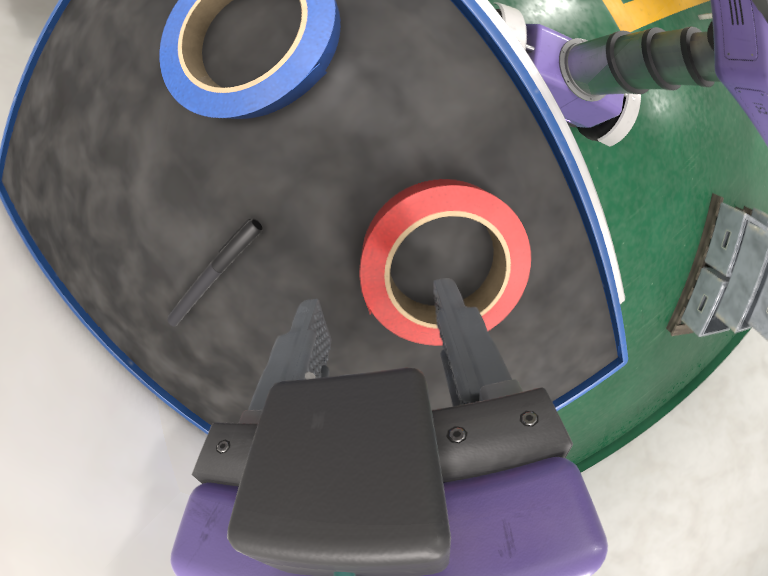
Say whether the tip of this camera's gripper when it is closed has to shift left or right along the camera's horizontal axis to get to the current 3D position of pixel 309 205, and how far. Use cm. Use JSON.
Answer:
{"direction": "left", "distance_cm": 4.6}

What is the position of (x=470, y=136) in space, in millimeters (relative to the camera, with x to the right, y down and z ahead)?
(54, -95, 167)

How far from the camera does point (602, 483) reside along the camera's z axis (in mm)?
2020

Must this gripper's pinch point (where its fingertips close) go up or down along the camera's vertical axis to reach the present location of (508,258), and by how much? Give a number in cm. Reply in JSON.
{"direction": "up", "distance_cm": 3.1}

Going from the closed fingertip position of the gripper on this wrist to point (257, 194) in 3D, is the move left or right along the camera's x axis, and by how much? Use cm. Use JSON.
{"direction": "left", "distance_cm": 8.1}

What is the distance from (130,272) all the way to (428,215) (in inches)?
10.13

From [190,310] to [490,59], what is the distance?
29.5 cm

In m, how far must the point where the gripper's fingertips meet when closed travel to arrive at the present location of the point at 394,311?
0.041

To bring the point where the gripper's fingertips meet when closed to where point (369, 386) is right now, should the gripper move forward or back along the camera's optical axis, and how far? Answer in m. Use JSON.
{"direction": "back", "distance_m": 0.106}

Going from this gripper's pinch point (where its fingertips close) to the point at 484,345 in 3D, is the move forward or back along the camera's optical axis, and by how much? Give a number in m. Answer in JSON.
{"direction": "back", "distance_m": 0.058}

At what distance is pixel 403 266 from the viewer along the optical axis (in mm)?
209

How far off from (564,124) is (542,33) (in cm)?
71.1

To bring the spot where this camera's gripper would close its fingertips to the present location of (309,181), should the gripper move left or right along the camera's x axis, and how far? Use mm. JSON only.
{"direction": "left", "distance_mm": 45}

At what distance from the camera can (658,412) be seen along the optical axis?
205.5 centimetres

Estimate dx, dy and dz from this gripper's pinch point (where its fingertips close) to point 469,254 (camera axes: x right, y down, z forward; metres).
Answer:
(0.063, -0.036, 0.048)

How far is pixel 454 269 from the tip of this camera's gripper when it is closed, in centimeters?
7.9

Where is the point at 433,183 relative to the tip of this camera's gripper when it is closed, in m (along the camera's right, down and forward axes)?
(0.032, -0.074, 0.012)

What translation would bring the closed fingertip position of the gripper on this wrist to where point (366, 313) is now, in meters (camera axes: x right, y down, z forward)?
(-0.011, 0.007, 0.070)

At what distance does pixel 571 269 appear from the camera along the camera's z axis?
213 millimetres

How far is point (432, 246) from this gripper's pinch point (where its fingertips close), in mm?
70
